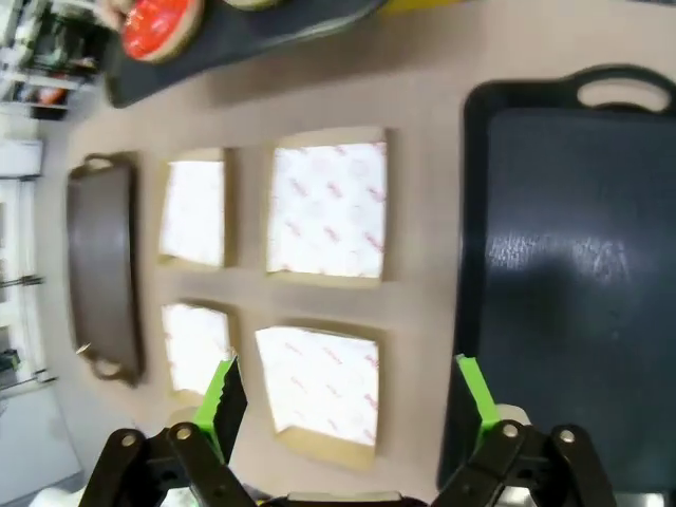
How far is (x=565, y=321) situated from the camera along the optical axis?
0.921ft

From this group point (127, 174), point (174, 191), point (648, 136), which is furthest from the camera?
point (127, 174)

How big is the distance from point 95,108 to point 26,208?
1.641 m

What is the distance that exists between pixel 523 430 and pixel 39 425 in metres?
4.413

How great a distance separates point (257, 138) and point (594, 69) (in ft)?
1.158

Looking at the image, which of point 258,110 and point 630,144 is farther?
point 258,110

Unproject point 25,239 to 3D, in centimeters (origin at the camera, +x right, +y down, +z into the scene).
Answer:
(-307.3, -23.4, 285.2)

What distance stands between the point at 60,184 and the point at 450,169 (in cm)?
326.5

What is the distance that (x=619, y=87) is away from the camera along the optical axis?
0.235m

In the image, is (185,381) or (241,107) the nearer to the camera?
(241,107)

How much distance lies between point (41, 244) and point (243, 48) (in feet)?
12.165

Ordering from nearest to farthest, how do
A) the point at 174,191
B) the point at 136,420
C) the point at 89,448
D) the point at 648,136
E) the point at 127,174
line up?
1. the point at 648,136
2. the point at 174,191
3. the point at 127,174
4. the point at 136,420
5. the point at 89,448

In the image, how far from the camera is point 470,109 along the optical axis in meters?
0.282

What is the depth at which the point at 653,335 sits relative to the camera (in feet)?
0.793

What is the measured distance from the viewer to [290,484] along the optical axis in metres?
0.449

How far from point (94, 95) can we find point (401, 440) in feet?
9.555

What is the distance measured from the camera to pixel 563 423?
0.285 m

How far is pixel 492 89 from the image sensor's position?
273 millimetres

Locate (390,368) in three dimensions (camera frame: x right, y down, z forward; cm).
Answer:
(5.1, 10.4, 36.7)

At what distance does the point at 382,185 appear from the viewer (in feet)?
1.157

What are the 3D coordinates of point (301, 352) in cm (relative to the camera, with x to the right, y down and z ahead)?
(-4.0, 9.5, 39.7)

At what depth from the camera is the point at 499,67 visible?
11.40 inches

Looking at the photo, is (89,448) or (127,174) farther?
(89,448)
